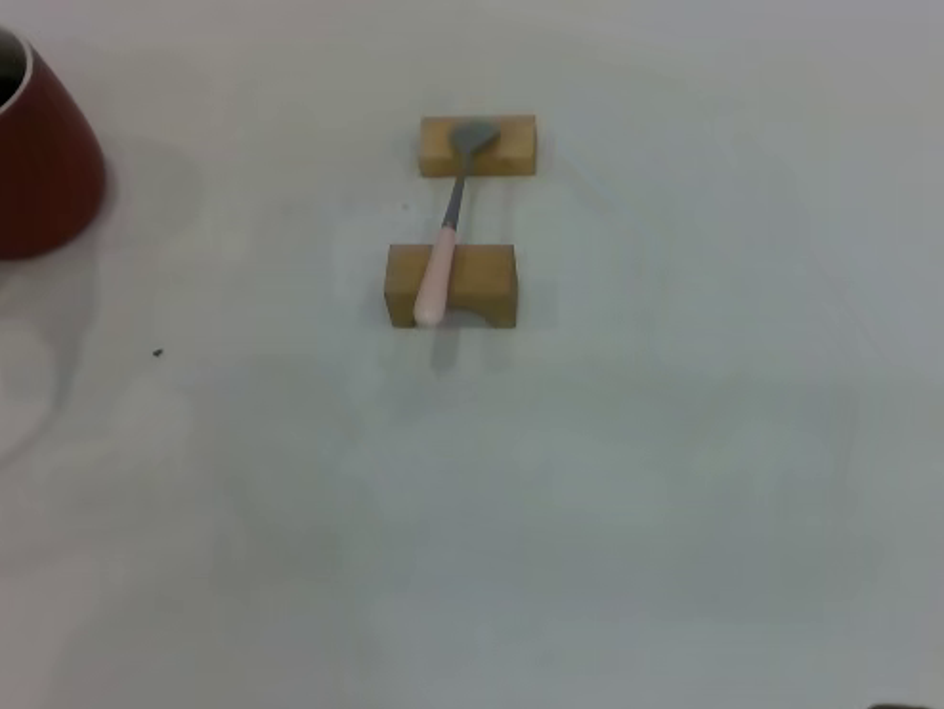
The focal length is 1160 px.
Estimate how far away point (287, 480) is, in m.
0.530
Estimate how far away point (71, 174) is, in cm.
58.4
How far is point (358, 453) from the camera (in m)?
0.536
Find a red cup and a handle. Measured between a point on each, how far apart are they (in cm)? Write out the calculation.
Red cup: at (29, 176), depth ≈ 56.5 cm
Handle: at (432, 295), depth ≈ 52.7 cm
Offset in the image plane ≈ 20.7 cm
Depth offset = 56.5 − 52.7 = 3.8 cm
Total distance = √(offset in the image plane² + depth offset²) = √(20.7² + 3.8²) = 21.0 cm
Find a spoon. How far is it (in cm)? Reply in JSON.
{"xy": [471, 134], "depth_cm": 60.3}
